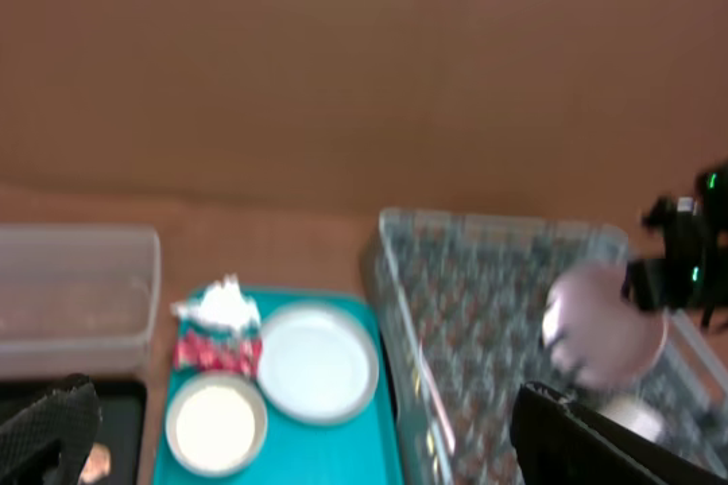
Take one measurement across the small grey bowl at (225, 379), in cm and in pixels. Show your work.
Real size: about 12.3 cm
Edges: (167, 412), (264, 436)
Size in the image = sqrt((264 - 167)^2 + (436 - 412)^2) = 100 px
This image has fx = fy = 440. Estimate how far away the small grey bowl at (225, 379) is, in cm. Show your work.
Depth = focal length * real size / size in the image = 440 * 12.3 / 100 = 54.1 cm
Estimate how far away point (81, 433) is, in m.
0.089
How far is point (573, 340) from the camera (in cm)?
65.1
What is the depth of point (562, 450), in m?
0.078
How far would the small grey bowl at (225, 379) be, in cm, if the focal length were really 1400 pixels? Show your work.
Depth = focal length * real size / size in the image = 1400 * 12.3 / 100 = 172.2 cm
